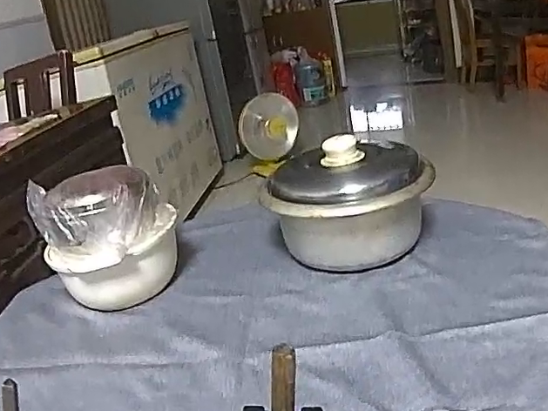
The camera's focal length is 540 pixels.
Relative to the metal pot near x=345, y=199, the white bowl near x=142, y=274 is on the left in the image.
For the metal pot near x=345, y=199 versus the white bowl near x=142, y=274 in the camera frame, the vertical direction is up.
